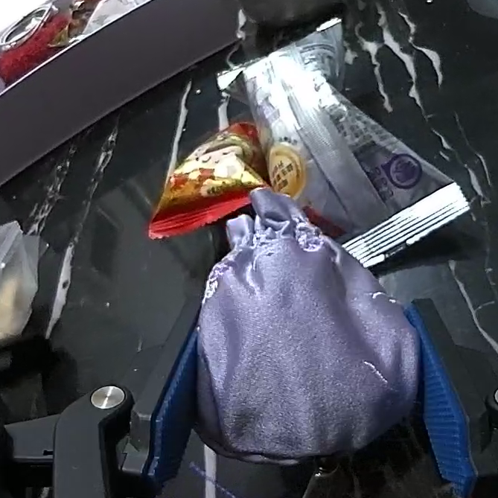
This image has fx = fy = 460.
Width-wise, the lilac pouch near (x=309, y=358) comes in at 5 cm.
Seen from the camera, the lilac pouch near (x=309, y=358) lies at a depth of 9 cm.
